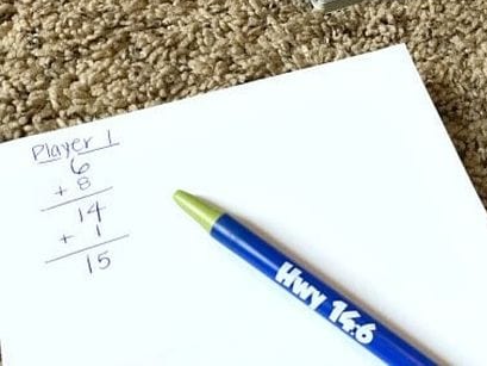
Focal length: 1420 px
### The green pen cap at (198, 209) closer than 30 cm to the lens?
nope

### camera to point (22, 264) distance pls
50.0 cm

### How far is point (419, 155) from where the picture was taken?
54.0 cm

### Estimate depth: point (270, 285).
50.1 cm

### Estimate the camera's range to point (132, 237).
50.9 cm

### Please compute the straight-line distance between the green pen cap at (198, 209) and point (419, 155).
8.8 cm

